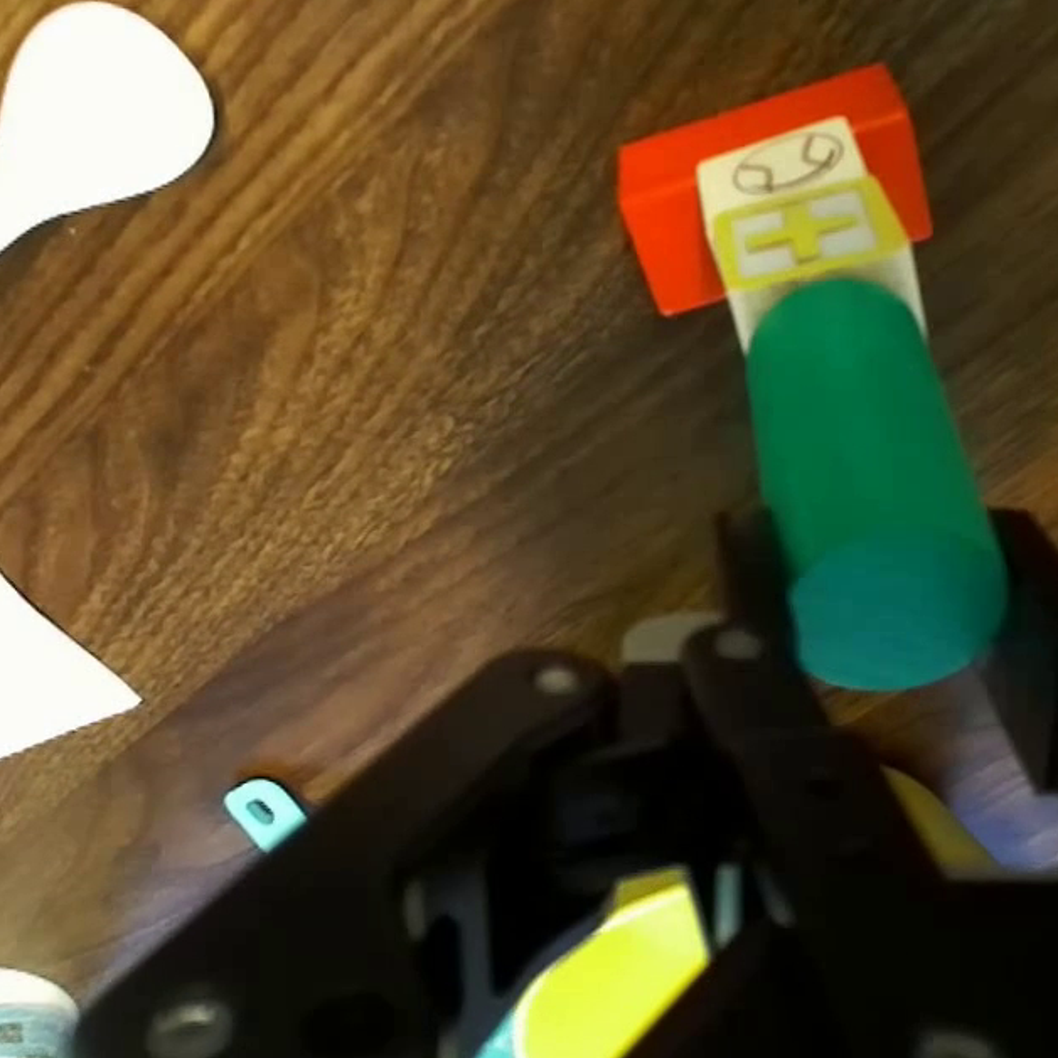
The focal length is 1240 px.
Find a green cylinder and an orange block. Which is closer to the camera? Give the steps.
Green cylinder: pixel (873, 496), depth ≈ 15.5 cm
Orange block: pixel (656, 172), depth ≈ 25.5 cm
Comparison: 15.5 < 25.5
Closer: green cylinder
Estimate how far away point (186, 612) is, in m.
0.35
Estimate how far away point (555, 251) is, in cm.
28.7
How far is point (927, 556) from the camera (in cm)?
15.2
